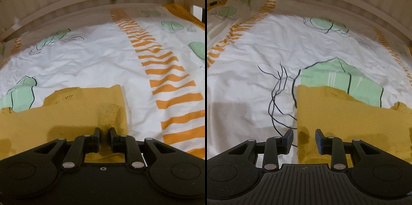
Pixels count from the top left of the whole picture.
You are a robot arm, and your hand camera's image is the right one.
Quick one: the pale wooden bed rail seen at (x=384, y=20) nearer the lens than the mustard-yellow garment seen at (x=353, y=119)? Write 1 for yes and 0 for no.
0
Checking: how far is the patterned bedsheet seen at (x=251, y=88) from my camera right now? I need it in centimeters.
20.6 cm
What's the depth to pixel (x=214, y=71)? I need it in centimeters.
20.7 cm
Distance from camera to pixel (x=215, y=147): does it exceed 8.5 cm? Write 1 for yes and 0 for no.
1
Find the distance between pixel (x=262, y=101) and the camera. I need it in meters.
0.196 m
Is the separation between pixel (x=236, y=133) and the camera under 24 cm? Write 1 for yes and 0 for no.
1
